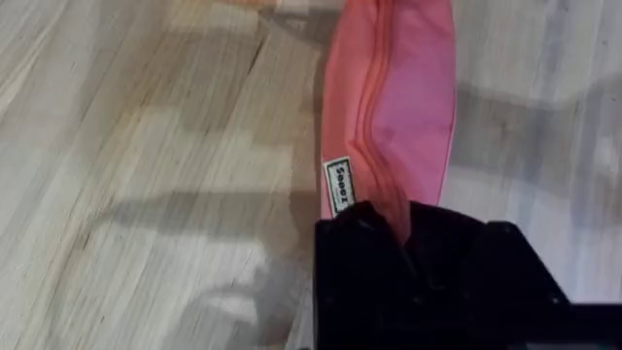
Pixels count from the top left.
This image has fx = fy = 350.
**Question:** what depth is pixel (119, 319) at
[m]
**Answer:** 0.226 m, roughly.

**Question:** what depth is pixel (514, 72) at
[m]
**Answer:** 0.308 m, roughly.

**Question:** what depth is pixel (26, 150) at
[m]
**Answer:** 0.235 m, roughly.

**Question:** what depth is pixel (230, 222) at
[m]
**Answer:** 0.247 m, roughly.

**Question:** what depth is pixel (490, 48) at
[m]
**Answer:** 0.308 m, roughly.

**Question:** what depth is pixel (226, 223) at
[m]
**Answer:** 0.247 m, roughly.

